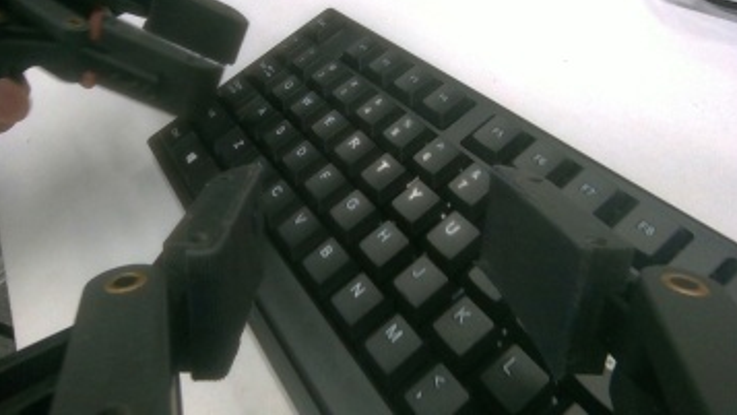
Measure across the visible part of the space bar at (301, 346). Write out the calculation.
Actual size ≈ 2.2 cm
Endpoints: (275, 366), (328, 327)
Apparent size = √((328 − 275)² + (366 − 327)²) = 66 px
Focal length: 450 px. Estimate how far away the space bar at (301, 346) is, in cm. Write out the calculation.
Distance = focal length × actual size ÷ apparent size = 450 × 2.2 ÷ 66 = 15.0 cm
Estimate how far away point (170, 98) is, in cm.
16.0
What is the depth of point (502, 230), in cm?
9.3
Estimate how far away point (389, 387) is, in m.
0.13
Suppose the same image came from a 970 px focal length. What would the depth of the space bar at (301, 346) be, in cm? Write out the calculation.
Distance = focal length × actual size ÷ apparent size = 970 × 2.2 ÷ 66 = 32.3 cm
